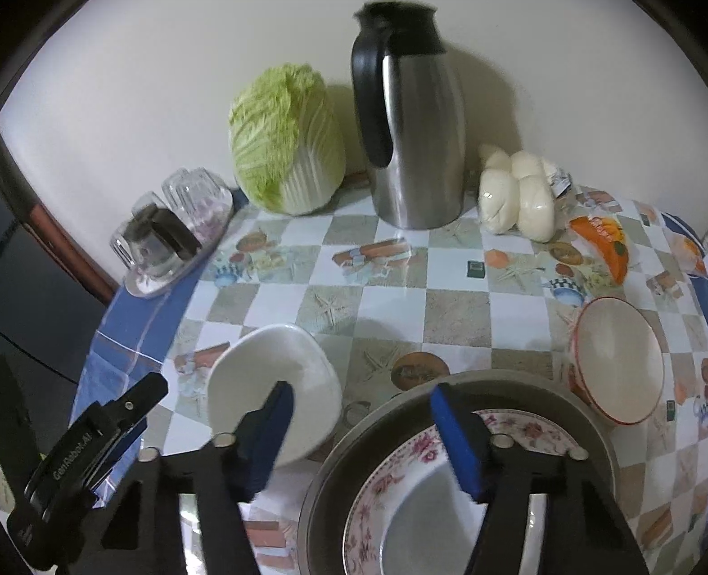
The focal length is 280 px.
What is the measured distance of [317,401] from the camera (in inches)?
8.93

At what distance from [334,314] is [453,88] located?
10.73 inches

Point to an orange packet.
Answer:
[603,244]

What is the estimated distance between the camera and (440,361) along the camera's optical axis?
233 millimetres

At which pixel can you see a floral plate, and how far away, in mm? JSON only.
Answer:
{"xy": [400, 473], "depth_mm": 147}

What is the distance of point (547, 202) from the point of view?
9.51 inches

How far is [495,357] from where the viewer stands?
0.731ft

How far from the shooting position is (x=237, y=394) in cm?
21.6

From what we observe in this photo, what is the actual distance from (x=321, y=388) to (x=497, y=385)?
0.148 meters

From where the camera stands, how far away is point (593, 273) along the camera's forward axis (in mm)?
246

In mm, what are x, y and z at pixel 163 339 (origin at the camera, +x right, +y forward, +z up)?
(-269, 317, -66)

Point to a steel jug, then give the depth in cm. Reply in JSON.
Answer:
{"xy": [414, 122], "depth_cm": 23.8}

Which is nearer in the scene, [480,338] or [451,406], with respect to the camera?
[451,406]

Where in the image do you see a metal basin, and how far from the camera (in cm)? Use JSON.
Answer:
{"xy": [558, 401], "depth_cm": 14.0}

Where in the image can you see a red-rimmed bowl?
(621, 361)

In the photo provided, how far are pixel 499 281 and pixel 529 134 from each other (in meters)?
0.258

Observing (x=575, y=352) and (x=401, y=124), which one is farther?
(x=401, y=124)

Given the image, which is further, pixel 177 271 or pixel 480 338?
pixel 177 271

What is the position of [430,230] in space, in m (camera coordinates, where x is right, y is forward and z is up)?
(0.094, 0.333, 0.073)

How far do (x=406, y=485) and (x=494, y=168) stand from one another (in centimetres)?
33.5

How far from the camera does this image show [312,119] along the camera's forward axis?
27.3cm

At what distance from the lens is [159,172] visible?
1.570 ft

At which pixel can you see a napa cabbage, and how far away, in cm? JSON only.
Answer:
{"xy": [288, 140], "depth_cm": 27.4}
